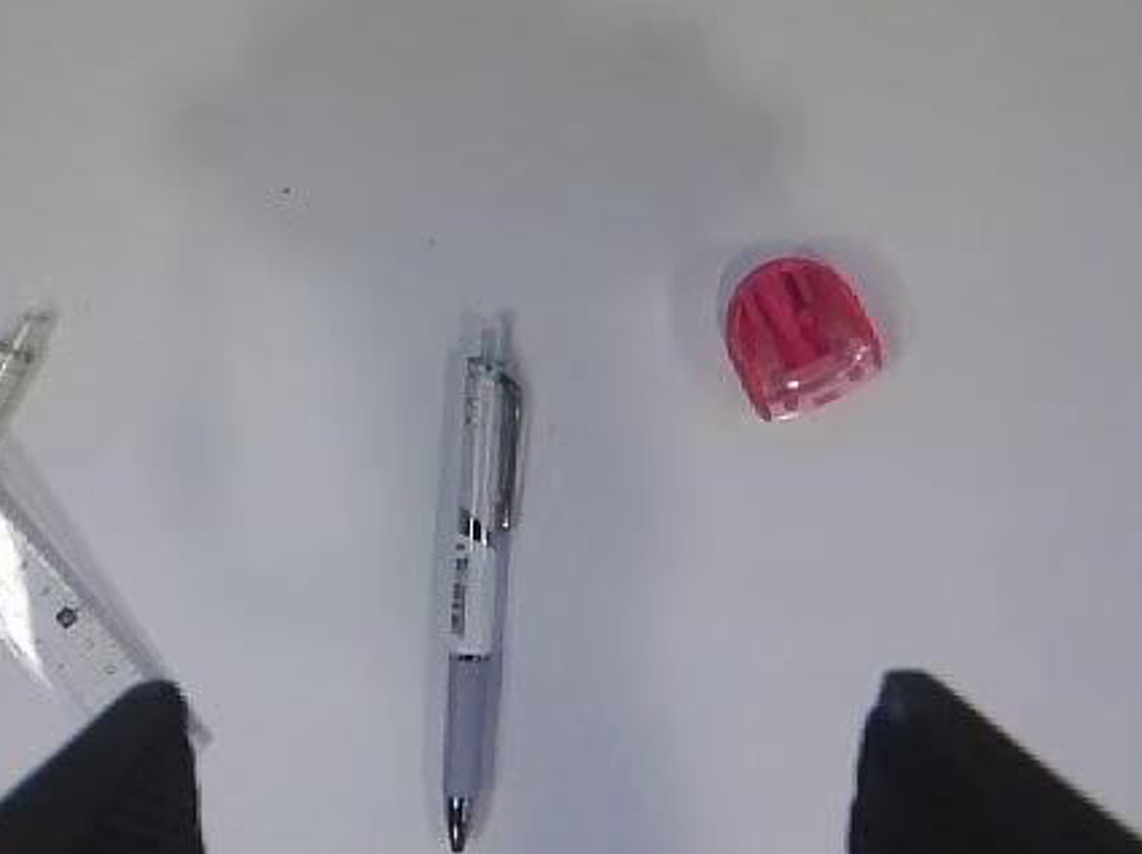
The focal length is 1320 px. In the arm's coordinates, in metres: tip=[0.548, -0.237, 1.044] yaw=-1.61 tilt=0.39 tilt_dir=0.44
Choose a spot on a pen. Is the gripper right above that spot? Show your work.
Pen: pixel (476, 573)
Going straight down, the gripper lands at: (667, 453)
Error right in the image: about -0.053 m
Error up in the image: about -0.033 m
Image right, in the arm's axes = (cos(yaw), sin(yaw)) = (cos(-1.61), sin(-1.61)) = (-0.039, -0.999)
Image up, in the arm's axes = (-sin(yaw), cos(yaw)) = (0.999, -0.039)
Move = error right * image right + error up * image up = -0.053 * (-0.039, -0.999) + (-0.033) * (0.999, -0.039) = (-0.031, 0.054) m
Target = tip + move = (0.548, -0.237) + (-0.031, 0.054) = (0.517, -0.183) m
Distance to move = sqrt((-0.031)^2 + 0.054^2) = 0.062 m
Lined up (within 0.02 m)? 0.062 >= 0.02, so no
